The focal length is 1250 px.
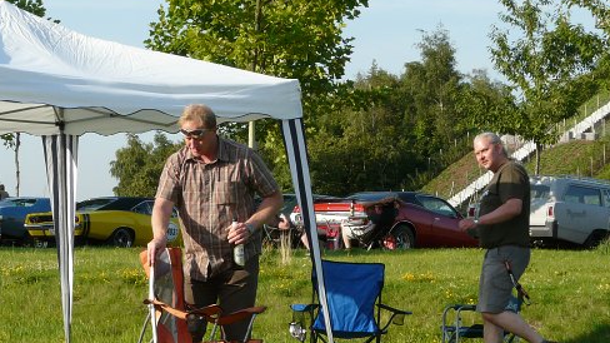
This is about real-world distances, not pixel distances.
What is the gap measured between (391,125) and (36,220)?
115ft

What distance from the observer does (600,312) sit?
499 inches

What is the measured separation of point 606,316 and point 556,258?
7056 millimetres

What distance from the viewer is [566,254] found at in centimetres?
2077

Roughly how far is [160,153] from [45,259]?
141 ft

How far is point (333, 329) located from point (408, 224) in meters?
15.3

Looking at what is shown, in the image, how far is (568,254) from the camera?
20.8m

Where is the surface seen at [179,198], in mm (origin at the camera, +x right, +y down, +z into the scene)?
(-735, 157, 7284)

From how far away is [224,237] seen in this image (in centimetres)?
713

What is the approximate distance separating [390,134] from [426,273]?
41555mm

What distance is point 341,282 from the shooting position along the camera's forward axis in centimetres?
979

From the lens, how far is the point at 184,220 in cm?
727

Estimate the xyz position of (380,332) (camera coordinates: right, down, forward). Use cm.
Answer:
(57, 122, 947)

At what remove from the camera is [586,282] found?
14392mm

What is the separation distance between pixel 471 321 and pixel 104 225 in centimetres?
1474

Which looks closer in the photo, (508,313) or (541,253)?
(508,313)

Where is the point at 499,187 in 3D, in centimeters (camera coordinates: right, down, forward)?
(139, 11, 904)

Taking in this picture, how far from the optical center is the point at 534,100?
105ft

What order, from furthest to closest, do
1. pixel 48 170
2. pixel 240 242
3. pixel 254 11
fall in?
pixel 254 11 > pixel 48 170 > pixel 240 242

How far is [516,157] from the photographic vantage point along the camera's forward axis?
163 feet

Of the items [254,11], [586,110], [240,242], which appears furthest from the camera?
[586,110]

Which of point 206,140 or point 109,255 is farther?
point 109,255

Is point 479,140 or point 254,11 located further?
point 254,11
